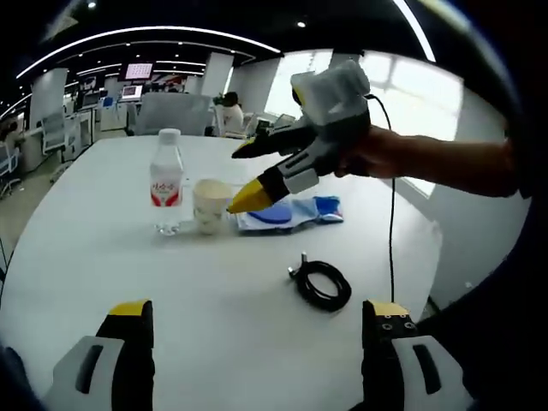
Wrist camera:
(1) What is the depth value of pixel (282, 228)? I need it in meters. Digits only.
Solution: 0.393
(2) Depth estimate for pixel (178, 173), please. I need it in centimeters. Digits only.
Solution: 24.9
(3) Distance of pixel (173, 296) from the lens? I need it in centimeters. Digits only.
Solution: 21.3
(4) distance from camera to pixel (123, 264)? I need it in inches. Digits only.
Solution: 8.7
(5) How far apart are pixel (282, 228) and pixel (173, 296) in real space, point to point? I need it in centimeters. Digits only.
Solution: 25.9
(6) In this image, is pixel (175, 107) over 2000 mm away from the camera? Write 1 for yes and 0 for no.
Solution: 0
